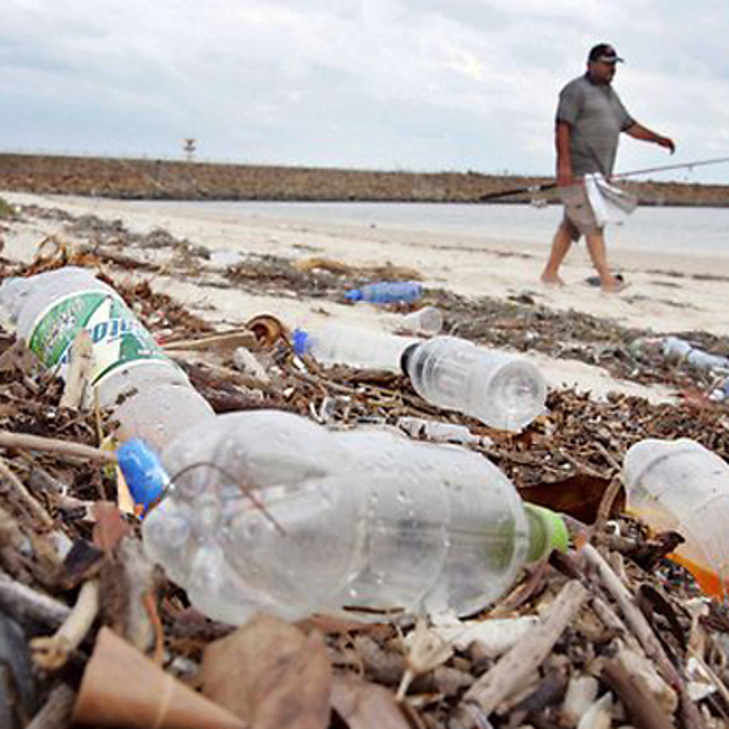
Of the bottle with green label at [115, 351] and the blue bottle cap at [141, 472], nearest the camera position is the blue bottle cap.
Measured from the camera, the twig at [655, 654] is sixty-three centimetres away.
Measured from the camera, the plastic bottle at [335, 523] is sixty-three centimetres away.
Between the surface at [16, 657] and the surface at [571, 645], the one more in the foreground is the surface at [16, 657].
